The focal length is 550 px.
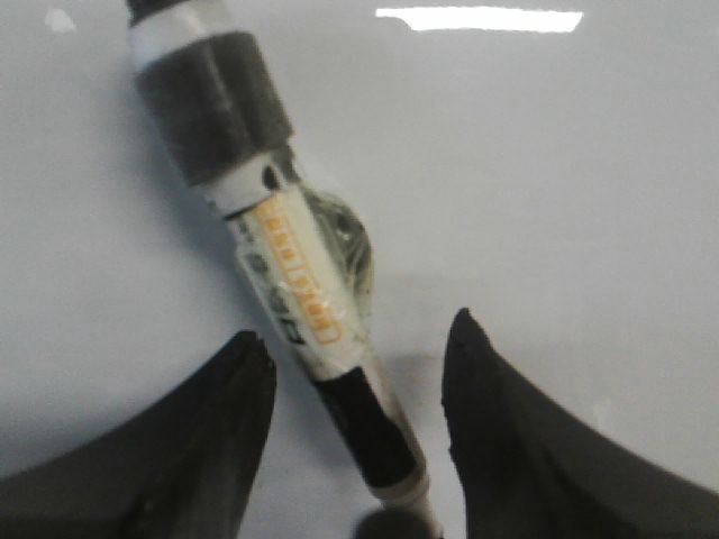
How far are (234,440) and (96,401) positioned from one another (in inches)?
2.69

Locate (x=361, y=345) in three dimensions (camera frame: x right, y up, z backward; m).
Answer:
(0.000, -0.021, -0.116)

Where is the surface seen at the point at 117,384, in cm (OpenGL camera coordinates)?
(-6.3, -3.7, -14.5)

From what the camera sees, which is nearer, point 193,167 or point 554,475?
point 554,475

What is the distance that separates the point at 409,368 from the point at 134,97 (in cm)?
9.4

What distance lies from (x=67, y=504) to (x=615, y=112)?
0.128 meters

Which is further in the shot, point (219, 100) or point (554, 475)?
point (219, 100)

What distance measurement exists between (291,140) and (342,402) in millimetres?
59

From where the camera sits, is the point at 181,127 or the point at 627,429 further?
the point at 627,429

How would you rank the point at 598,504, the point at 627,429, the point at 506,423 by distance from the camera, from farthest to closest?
the point at 627,429
the point at 506,423
the point at 598,504

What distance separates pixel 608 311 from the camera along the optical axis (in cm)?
14.4

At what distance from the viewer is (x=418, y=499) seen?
0.404ft

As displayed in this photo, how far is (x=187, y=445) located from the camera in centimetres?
7.6

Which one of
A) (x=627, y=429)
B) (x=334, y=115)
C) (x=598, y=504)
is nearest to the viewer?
(x=598, y=504)

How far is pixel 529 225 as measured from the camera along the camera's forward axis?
0.135m

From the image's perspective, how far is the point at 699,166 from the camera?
133 mm

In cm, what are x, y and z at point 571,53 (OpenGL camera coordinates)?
(4.7, 4.3, -12.4)

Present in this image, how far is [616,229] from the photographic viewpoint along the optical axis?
0.449 feet

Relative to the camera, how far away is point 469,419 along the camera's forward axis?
10.7cm

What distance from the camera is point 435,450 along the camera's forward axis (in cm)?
15.4

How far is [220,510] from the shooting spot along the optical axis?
0.298 ft

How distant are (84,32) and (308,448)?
117mm
